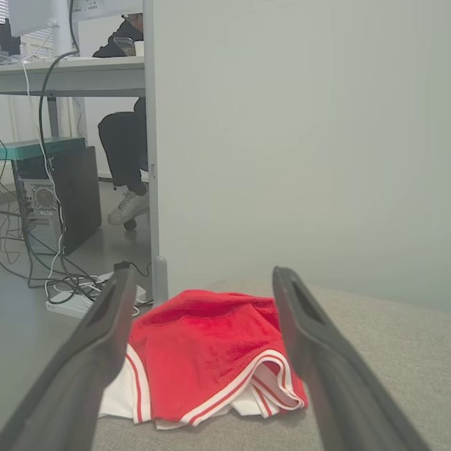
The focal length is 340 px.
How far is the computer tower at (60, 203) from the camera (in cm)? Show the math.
True size ≈ 47.4 cm
Edges: (52, 153), (69, 253)
Size in pixels = √((69 - 52)² + (253 - 153)²) = 101 px
Depth = focal length × true size / size in pixels = 340 × 47.4 / 101 = 159.6 cm
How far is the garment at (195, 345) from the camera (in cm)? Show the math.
True size ≈ 13.7 cm
Edges: (189, 290), (204, 420)
Size in pixels = √((204 - 189)² + (420 - 290)²) = 131 px
Depth = focal length × true size / size in pixels = 340 × 13.7 / 131 = 35.6 cm
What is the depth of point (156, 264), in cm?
101.3
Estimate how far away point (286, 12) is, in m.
0.685
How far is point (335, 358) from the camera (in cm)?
7.1
